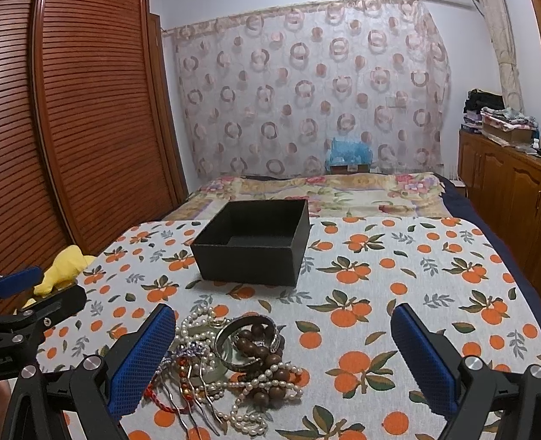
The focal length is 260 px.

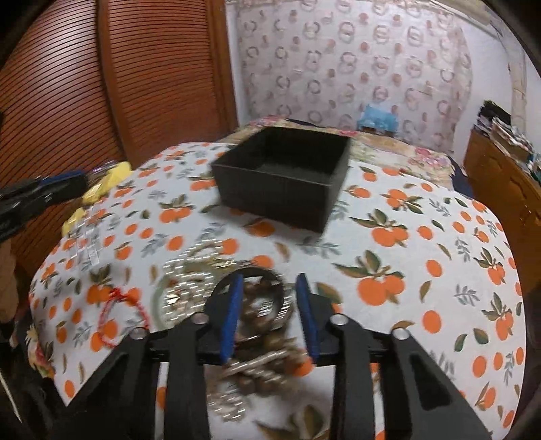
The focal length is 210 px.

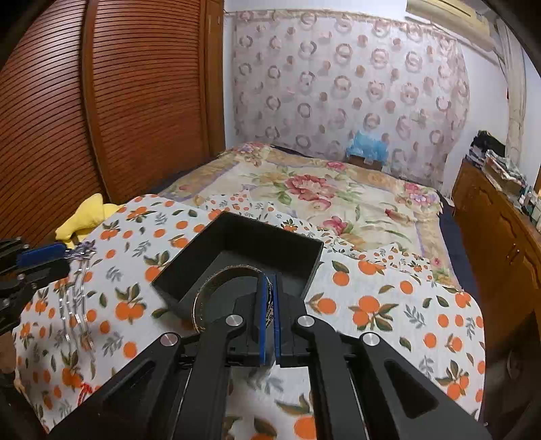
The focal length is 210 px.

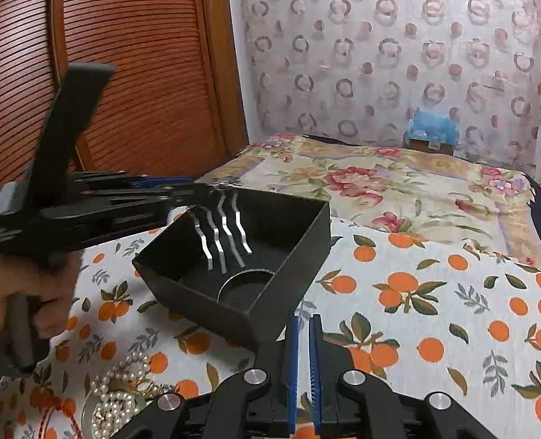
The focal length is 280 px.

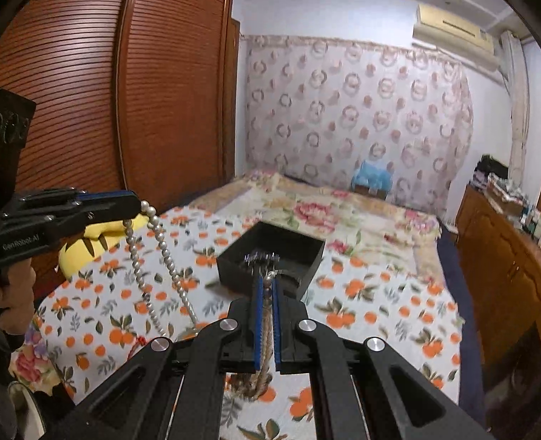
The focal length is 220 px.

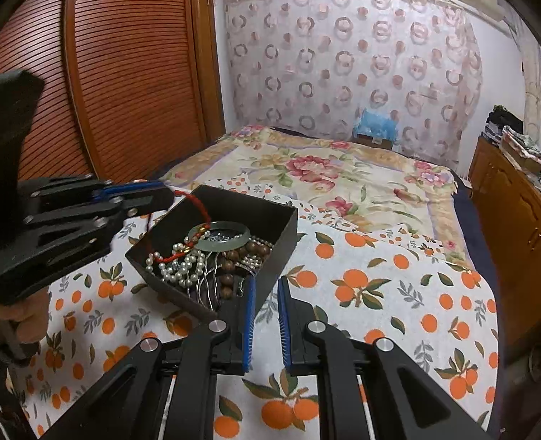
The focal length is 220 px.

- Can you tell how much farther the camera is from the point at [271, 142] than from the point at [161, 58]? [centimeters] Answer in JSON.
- {"value_cm": 49}
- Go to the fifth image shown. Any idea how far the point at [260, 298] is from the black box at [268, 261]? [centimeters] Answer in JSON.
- {"value_cm": 28}
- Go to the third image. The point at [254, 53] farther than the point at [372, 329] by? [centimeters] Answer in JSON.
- {"value_cm": 131}
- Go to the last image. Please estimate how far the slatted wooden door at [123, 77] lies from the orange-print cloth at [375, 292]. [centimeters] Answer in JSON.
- {"value_cm": 110}
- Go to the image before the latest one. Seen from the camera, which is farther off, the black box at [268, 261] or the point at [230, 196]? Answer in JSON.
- {"value": "point at [230, 196]"}
